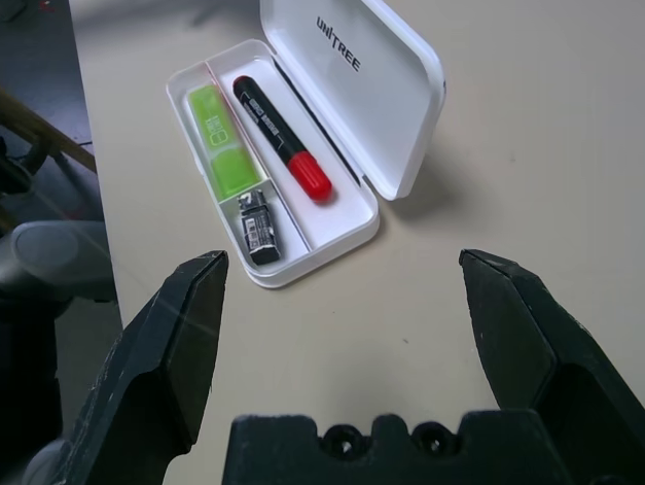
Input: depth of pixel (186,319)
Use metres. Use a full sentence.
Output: Pixel (186,319) is at a depth of 0.09 metres.
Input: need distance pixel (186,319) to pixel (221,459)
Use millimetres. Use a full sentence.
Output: Taking depth into account, pixel (186,319) and pixel (221,459) are 139 millimetres apart.
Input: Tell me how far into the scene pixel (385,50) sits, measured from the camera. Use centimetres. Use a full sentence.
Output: Pixel (385,50) sits 19 centimetres from the camera.
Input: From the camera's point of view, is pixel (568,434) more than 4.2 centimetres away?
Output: Yes.
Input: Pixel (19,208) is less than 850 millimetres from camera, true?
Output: No.
